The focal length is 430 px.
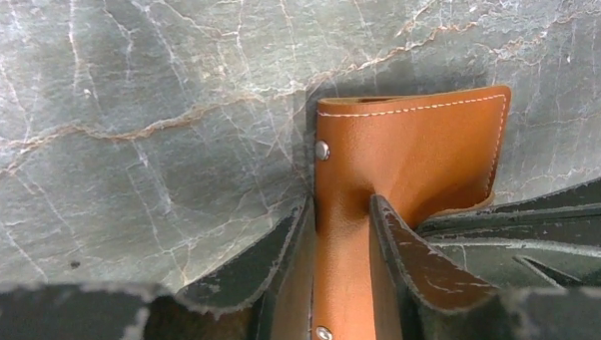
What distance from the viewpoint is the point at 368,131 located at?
137 mm

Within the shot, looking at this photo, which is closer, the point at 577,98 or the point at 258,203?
the point at 258,203

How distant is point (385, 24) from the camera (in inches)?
5.61

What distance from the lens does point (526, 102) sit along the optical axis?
7.41 inches

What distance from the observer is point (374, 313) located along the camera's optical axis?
0.127 meters

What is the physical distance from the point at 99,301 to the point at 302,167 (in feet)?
0.374

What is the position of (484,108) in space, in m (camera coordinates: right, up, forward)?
(0.070, 0.024, 0.157)

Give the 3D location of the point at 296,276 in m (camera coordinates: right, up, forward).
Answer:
(-0.001, -0.024, 0.100)

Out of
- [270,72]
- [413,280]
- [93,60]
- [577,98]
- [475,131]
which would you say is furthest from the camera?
[577,98]

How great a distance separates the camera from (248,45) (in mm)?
126

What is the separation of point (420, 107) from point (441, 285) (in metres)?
0.082

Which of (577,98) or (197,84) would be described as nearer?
(197,84)

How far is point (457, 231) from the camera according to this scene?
0.512ft

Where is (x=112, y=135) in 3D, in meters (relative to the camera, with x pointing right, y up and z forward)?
(-0.049, 0.009, 0.119)

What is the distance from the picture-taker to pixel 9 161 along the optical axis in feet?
0.364

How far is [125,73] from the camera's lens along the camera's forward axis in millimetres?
115

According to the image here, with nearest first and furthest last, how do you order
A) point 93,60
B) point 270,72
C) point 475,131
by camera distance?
point 93,60 → point 270,72 → point 475,131

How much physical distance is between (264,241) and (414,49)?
3.59 inches

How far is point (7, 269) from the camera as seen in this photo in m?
0.120

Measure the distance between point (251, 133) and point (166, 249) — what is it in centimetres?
4.4

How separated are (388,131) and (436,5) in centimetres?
5.1

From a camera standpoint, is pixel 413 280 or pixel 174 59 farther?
pixel 174 59

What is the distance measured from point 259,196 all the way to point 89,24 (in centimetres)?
6.8
